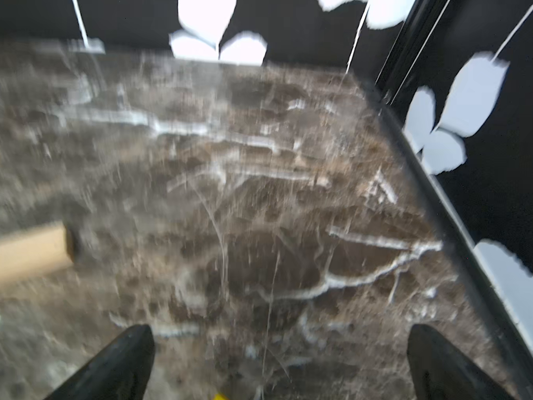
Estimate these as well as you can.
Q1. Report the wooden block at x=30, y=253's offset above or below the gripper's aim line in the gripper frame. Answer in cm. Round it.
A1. Move the gripper 3 centimeters down.

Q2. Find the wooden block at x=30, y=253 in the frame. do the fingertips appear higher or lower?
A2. In the frame, the fingertips appear lower than the wooden block at x=30, y=253.

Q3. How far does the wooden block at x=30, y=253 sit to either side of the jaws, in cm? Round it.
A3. 17 centimeters left, more or less.

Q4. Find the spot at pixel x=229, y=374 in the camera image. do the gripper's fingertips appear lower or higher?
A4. The gripper's fingertips are higher in the camera image.

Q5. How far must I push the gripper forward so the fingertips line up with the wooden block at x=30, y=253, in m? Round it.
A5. The wooden block at x=30, y=253: 0.08 meters.

